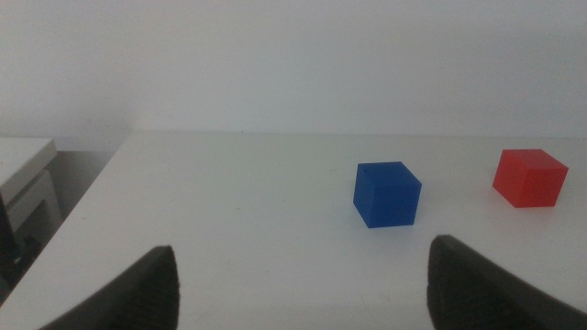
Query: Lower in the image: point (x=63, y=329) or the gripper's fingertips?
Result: In the image, point (x=63, y=329) appears lower than the gripper's fingertips.
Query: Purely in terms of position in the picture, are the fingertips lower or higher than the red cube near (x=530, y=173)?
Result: The fingertips are lower in the picture.
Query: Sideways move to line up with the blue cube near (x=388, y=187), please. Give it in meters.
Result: Best guess: 0.092 m right.
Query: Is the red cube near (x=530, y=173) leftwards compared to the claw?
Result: nope
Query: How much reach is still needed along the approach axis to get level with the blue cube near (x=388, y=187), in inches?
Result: 11.1 in in the pointing direction.
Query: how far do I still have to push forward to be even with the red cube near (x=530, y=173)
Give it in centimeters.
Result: Approx. 33.7 cm.
